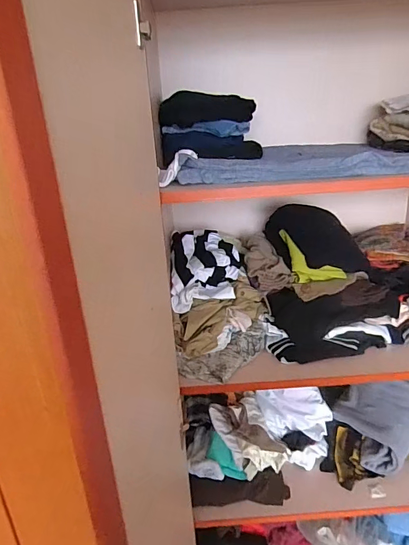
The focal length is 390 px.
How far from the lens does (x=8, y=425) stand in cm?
93.6

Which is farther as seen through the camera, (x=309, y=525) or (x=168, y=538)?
(x=309, y=525)

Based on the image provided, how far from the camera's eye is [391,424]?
1.109m

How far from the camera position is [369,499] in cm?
111.9

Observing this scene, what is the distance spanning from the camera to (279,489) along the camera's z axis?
1120 millimetres

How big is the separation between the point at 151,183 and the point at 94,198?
121 millimetres

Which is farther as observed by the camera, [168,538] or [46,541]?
[46,541]

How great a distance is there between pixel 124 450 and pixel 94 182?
1.683ft

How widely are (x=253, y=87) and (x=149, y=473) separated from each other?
4.111 feet

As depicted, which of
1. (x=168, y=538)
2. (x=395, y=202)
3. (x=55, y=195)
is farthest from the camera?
(x=395, y=202)

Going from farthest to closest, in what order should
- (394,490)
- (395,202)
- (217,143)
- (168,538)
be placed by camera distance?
(395,202) → (394,490) → (217,143) → (168,538)

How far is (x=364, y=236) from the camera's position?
1.294 metres

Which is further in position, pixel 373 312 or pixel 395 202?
pixel 395 202

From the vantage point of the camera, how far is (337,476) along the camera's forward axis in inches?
46.57

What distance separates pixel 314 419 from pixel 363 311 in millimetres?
418

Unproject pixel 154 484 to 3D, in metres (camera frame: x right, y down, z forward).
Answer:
(-0.102, 0.433, 0.799)

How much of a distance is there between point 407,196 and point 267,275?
708 mm

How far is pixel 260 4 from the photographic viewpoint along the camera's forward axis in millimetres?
1235

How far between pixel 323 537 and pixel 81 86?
1268mm

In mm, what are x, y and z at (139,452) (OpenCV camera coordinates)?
(-130, 360, 781)

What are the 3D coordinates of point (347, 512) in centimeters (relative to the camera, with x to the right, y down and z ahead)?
(41.2, 69.0, 112.4)

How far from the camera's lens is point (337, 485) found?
3.808 feet

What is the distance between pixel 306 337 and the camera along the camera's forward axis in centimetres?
96.5
